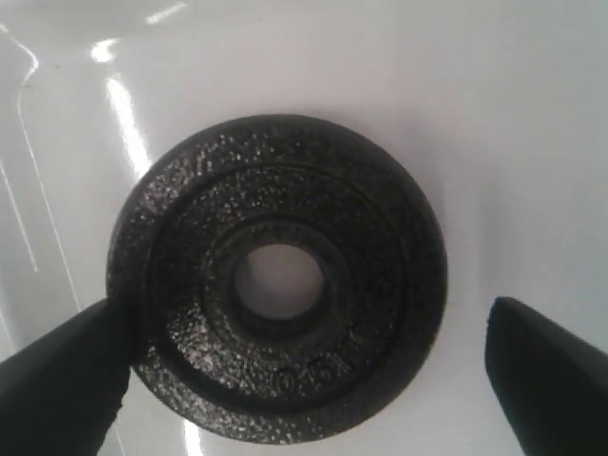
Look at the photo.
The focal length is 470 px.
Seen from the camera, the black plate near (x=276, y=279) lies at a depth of 15 cm.
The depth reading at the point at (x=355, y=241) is 14 cm.
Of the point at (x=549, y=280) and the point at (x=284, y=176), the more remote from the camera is the point at (x=549, y=280).
